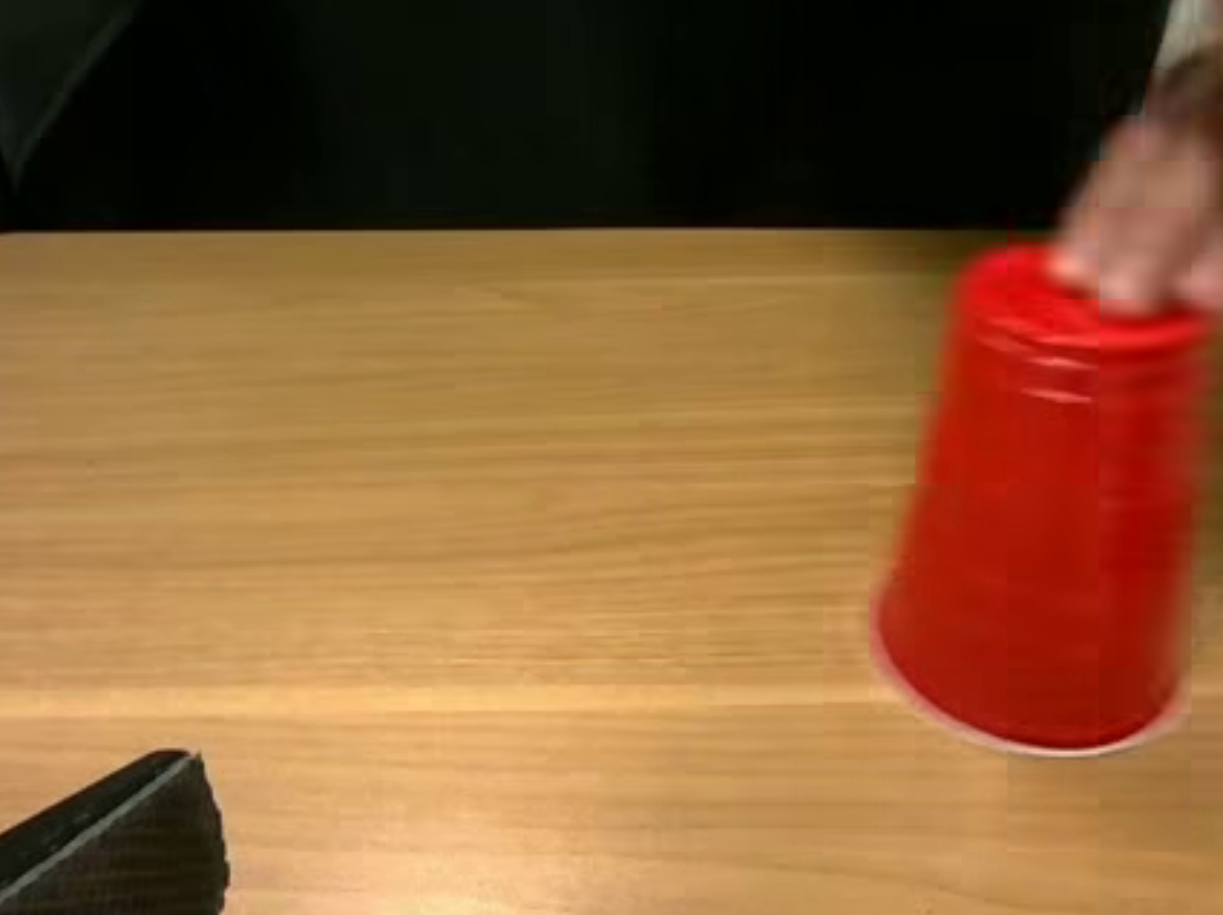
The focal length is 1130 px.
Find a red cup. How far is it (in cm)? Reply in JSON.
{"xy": [1034, 594], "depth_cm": 28.3}
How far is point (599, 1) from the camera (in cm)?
59.4
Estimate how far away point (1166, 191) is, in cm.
27.5
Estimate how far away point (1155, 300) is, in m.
0.268
